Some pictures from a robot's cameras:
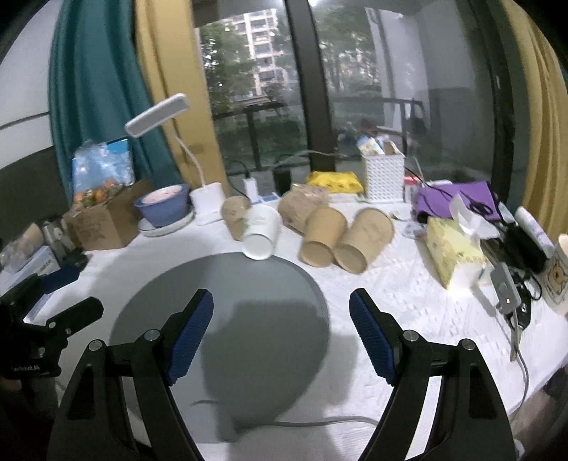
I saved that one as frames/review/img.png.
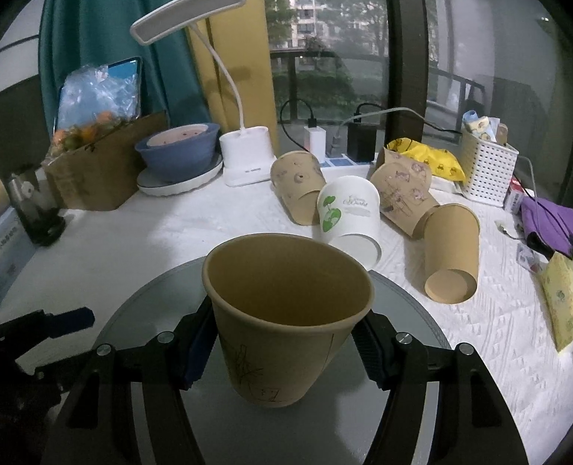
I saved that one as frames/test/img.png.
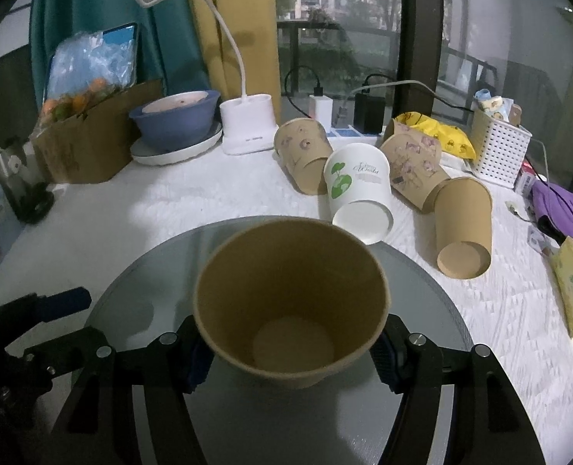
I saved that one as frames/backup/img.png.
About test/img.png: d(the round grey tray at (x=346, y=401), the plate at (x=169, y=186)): 0.373 meters.
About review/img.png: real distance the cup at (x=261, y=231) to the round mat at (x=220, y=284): 0.104 meters.
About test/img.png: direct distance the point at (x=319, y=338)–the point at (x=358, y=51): 0.549 meters.
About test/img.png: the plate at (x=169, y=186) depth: 0.340 meters.
